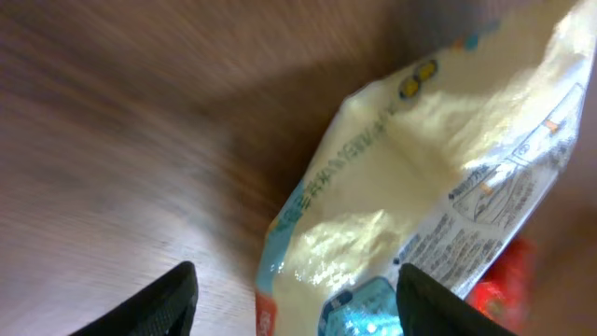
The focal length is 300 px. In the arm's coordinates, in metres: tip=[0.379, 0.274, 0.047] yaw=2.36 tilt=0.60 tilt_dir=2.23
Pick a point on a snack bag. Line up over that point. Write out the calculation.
Snack bag: at (440, 159)
Going straight down, the gripper lands at: (226, 195)
Error right in the image ~ 0.071 m
Error up in the image ~ 0.021 m
Image right, in the arm's axes = (cos(yaw), sin(yaw)) = (cos(2.36), sin(2.36)) = (-0.710, 0.704)
Image up, in the arm's axes = (-sin(yaw), cos(yaw)) = (-0.704, -0.710)
Move = error right * image right + error up * image up = 0.071 * (-0.710, 0.704) + 0.021 * (-0.704, -0.710) = (-0.065, 0.035) m
Target = tip + move = (0.379, 0.274) + (-0.065, 0.035) = (0.314, 0.309) m
Distance to move = sqrt((-0.065)**2 + 0.035**2) = 0.074 m
Lined up before the move (within 0.02 m)? 0.074 >= 0.02, so no
